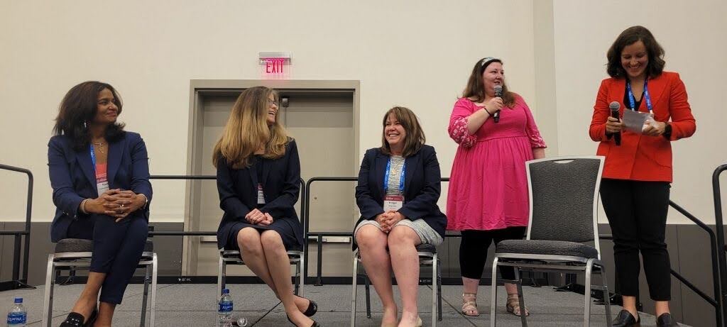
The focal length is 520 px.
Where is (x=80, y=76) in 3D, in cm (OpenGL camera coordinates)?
(-265, 81, -491)

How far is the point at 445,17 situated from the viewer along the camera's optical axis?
500cm

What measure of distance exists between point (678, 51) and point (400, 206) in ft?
10.8

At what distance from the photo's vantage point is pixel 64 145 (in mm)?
2266

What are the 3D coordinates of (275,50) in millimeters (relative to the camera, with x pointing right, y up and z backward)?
(-833, 1072, -4984)

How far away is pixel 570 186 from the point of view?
2.26 metres

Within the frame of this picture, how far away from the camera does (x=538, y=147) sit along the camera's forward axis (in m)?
2.73

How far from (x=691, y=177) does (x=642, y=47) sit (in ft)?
8.19

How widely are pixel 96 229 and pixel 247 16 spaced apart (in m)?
3.36

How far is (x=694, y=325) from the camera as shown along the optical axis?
4133 mm

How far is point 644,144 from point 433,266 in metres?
1.07

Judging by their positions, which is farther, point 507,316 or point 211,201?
point 211,201

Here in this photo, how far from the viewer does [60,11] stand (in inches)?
195

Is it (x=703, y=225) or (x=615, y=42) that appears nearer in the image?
(x=615, y=42)

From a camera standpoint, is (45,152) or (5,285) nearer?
(5,285)

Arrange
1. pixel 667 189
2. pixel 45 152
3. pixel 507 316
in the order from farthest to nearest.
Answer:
pixel 45 152 > pixel 507 316 > pixel 667 189

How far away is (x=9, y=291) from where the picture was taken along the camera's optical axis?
3.86 metres

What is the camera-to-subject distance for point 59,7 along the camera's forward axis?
4949 millimetres

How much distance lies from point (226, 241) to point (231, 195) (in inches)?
8.9

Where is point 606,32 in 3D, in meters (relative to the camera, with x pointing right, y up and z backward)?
(2.08, 1.12, -4.50)

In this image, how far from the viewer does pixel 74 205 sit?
2.13 metres

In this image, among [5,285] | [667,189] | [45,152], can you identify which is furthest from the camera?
[45,152]

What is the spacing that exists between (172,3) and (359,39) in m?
1.82
